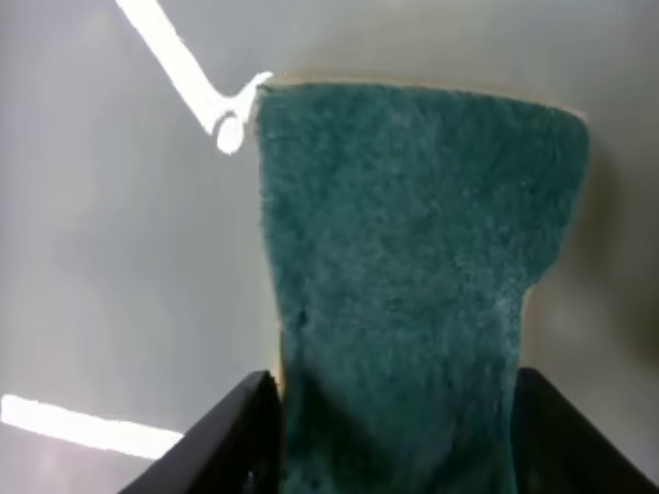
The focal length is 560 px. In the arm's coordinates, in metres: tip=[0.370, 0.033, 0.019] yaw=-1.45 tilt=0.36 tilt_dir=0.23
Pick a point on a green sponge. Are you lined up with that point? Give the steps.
Green sponge: at (421, 177)
Where the gripper would land: (391, 400)
Gap right in the image ≈ 0.005 m
Gap up in the image ≈ 0.038 m
Image right, in the arm's axes = (cos(yaw), sin(yaw)) = (cos(-1.45), sin(-1.45)) = (0.121, -0.993)
Image up, in the arm's axes = (-sin(yaw), cos(yaw)) = (0.993, 0.121)
Move = gap right × image right + gap up × image up = 0.005 × (0.121, -0.993) + 0.038 × (0.993, 0.121) = (0.038, 0.000) m
Target = tip + move = (0.370, 0.033) + (0.038, 0.000) = (0.408, 0.033) m
Distance to move = √(0.038² + 0.000²) = 0.038 m
Lined up (within 0.02 m)? 0.038 ≥ 0.02, so no
